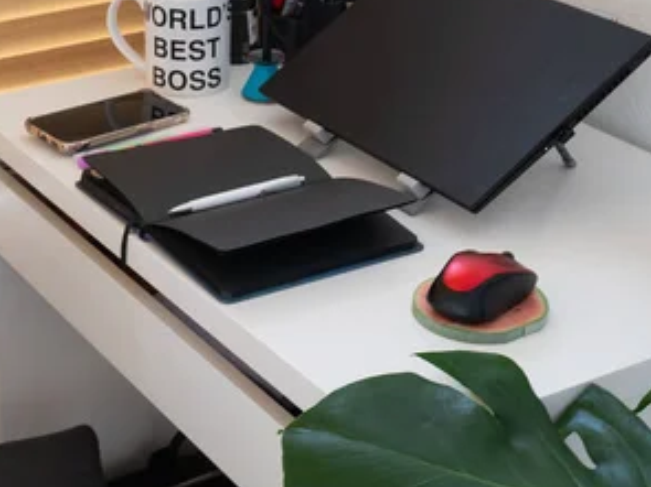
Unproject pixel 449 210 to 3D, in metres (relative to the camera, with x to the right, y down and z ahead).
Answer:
(0.10, -0.03, 1.18)

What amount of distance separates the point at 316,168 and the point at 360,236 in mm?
104

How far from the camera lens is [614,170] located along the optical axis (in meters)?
1.25

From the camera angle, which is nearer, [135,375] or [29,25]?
[135,375]

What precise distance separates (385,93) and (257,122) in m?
0.15

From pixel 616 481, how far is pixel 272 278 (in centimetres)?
35

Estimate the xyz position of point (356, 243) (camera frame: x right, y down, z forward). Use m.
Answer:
(0.02, 0.00, 1.09)

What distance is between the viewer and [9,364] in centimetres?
153

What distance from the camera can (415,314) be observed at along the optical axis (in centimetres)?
100

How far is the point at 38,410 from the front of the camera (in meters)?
1.59

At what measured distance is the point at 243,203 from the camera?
43.8 inches

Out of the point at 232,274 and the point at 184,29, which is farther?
the point at 184,29

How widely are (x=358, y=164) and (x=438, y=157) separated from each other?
0.11m

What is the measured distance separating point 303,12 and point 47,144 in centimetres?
28

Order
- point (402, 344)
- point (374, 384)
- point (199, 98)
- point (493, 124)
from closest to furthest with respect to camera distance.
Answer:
point (374, 384) < point (402, 344) < point (493, 124) < point (199, 98)

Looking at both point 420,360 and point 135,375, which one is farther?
point 135,375

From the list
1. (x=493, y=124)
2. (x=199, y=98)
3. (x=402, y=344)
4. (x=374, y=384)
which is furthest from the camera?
(x=199, y=98)

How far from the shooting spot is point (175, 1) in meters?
1.33

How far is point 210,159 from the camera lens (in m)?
1.19

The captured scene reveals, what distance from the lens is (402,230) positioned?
1.12 m

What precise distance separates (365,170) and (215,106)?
0.19 meters

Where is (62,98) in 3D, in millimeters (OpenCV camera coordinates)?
(-252, -140, 1374)

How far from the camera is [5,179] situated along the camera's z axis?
1.34 m
